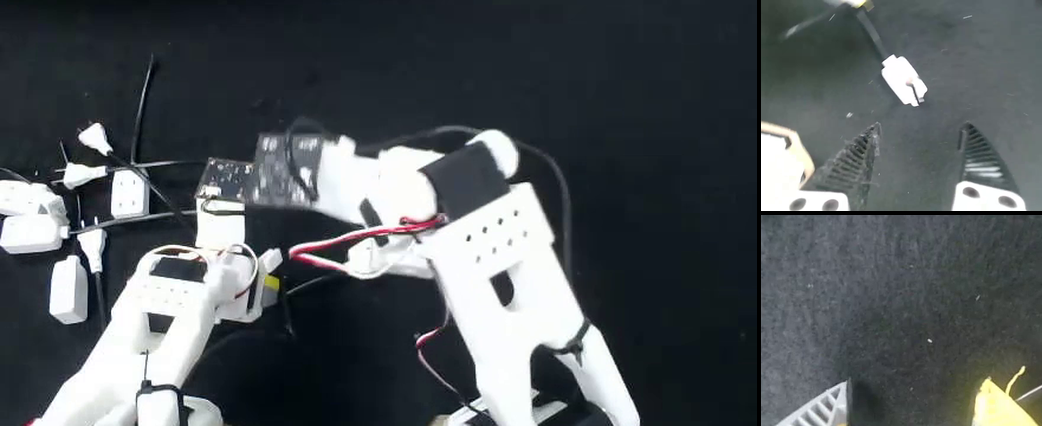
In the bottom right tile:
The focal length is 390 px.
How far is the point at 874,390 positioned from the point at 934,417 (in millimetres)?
22

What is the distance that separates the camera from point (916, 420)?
12.5 cm

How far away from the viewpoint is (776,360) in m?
0.120

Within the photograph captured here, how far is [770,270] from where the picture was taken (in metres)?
0.117

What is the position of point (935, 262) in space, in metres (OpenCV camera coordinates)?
(0.010, -0.018, 0.119)

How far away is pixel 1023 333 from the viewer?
124 mm

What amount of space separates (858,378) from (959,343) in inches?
1.34

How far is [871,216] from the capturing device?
0.117m

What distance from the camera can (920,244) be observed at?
119mm

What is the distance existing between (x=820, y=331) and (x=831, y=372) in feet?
0.043

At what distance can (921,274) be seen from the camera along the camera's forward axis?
4.71 inches

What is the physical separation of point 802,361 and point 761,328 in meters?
0.016

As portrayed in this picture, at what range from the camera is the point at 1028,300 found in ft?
0.405

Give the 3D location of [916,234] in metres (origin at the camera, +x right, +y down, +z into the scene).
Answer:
(0.005, -0.026, 0.118)

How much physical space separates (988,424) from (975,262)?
0.049 metres

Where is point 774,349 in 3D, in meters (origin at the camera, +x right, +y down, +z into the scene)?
(-0.040, 0.009, 0.119)

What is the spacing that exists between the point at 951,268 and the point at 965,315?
0.015m

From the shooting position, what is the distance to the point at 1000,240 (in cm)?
12.0
